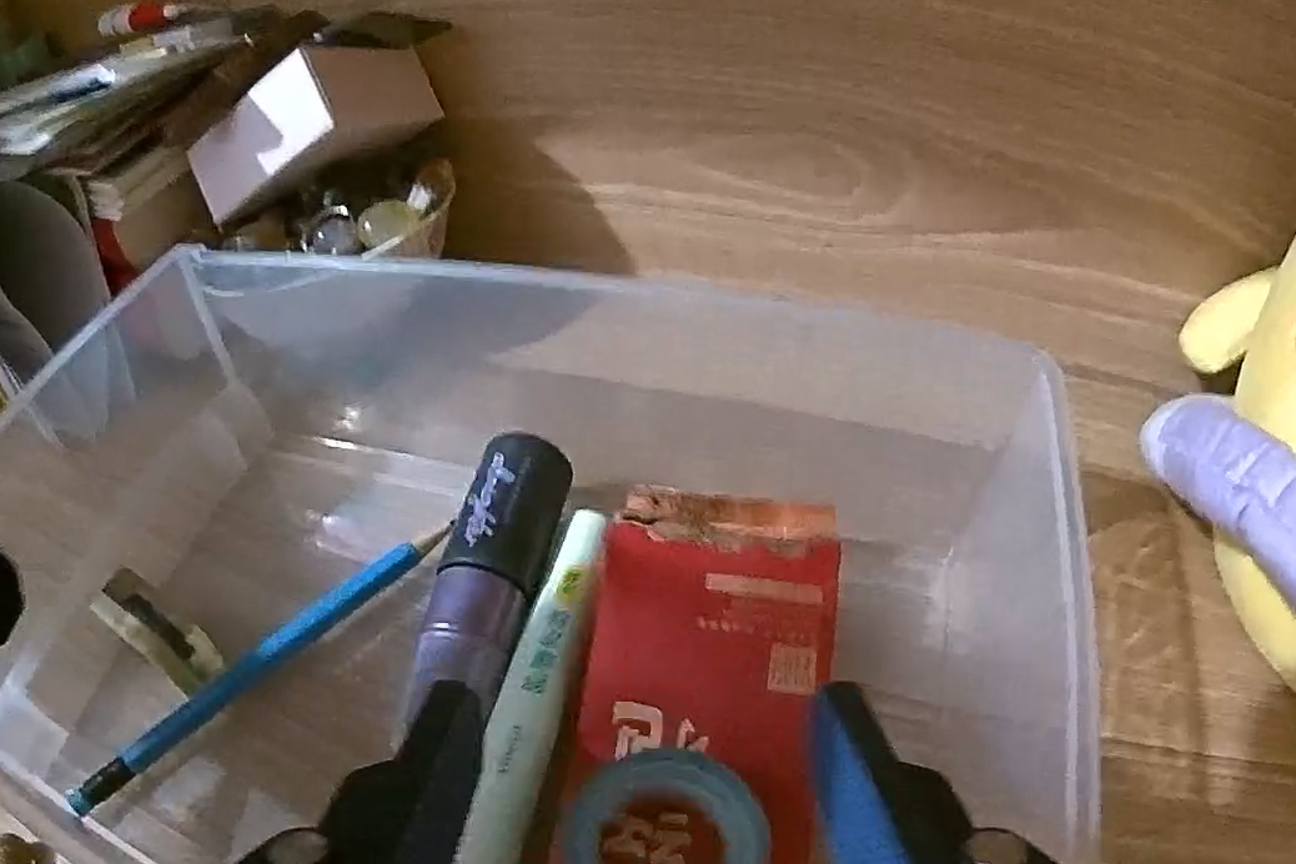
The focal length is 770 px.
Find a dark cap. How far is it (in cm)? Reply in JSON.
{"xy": [511, 513], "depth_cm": 19.1}
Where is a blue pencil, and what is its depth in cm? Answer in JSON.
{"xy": [392, 564], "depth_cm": 20.5}
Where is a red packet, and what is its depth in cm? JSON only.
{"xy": [712, 638], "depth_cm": 16.8}
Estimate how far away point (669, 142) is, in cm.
26.1
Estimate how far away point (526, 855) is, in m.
0.16
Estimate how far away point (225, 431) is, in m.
0.24
